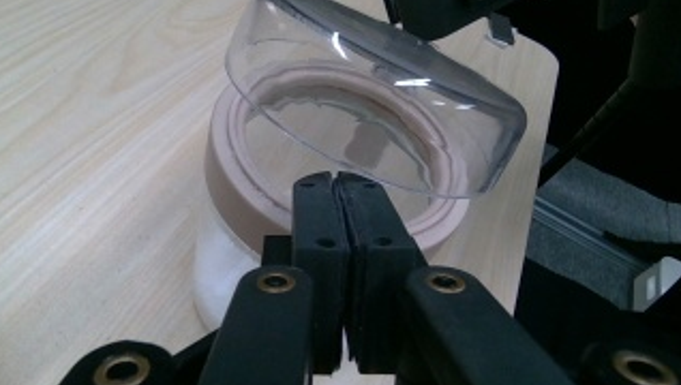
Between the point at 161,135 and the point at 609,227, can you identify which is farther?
the point at 609,227

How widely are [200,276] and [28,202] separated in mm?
84

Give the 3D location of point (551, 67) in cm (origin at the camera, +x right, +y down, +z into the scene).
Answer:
(18.2, -10.8, 42.3)

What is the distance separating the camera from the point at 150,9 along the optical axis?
0.309 metres

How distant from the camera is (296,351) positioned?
2.33 inches

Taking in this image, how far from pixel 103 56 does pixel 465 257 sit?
237 mm

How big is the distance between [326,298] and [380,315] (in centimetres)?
1.0

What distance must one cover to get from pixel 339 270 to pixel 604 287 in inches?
50.92

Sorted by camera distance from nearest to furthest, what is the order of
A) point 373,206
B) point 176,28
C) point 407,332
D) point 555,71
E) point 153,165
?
point 407,332 < point 373,206 < point 153,165 < point 176,28 < point 555,71

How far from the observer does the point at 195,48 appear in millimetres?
297

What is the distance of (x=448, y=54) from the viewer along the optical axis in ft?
1.266

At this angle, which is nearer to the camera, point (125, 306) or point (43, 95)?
point (125, 306)

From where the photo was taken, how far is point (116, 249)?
0.194m

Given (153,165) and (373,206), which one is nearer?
(373,206)

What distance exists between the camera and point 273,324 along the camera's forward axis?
6.4 cm

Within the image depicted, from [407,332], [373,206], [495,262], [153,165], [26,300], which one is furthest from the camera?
[495,262]

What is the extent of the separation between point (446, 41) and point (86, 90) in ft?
0.922

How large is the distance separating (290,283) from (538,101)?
1.172 ft

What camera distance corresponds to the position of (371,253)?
0.273ft

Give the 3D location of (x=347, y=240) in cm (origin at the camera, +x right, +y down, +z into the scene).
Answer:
(0.1, 0.9, 8.8)

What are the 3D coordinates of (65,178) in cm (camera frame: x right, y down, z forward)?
(-12.9, -0.7, 20.7)

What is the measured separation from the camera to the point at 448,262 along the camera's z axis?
9.75 inches

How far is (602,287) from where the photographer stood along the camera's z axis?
1179mm
